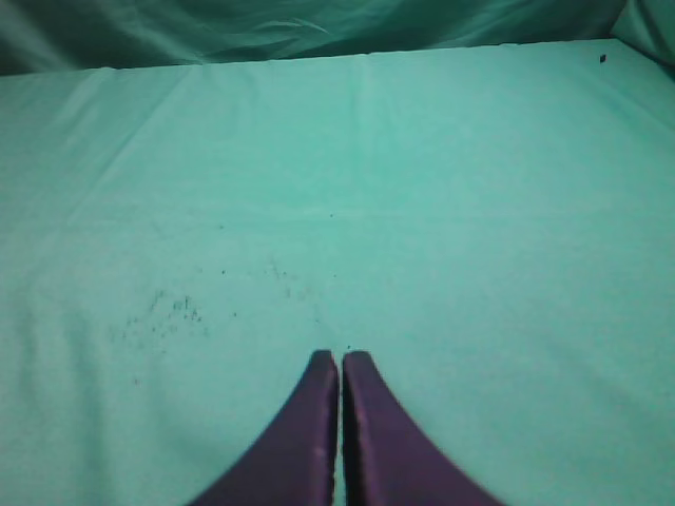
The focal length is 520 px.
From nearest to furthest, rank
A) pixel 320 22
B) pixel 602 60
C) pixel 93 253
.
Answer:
pixel 93 253, pixel 602 60, pixel 320 22

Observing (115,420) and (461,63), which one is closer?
(115,420)

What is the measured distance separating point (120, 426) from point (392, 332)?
153 millimetres

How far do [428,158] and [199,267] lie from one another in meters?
0.211

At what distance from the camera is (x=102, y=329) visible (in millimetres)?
327

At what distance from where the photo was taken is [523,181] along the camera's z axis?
39.9 cm

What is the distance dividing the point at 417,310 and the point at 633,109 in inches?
12.05

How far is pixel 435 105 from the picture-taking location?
0.518 meters

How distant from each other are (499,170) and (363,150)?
12.1 cm

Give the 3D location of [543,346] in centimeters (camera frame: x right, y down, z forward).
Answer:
(10.9, 6.0, 28.0)

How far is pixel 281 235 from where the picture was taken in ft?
1.257

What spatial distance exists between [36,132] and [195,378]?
433 millimetres

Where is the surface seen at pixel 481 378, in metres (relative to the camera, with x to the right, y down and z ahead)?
(0.073, 0.075, 0.269)

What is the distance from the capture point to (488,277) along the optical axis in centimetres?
32.4

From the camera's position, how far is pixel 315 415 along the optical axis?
0.282 ft

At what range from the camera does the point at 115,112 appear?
599 mm

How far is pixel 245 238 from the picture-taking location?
15.18 inches

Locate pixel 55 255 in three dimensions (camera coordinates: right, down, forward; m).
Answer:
(-0.214, 0.016, 0.393)

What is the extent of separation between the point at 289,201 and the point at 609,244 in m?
0.231

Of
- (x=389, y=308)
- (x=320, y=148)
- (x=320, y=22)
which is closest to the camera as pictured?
(x=389, y=308)

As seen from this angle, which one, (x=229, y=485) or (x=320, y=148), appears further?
(x=320, y=148)

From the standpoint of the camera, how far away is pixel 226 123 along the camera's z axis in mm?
544

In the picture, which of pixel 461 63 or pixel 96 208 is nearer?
pixel 96 208
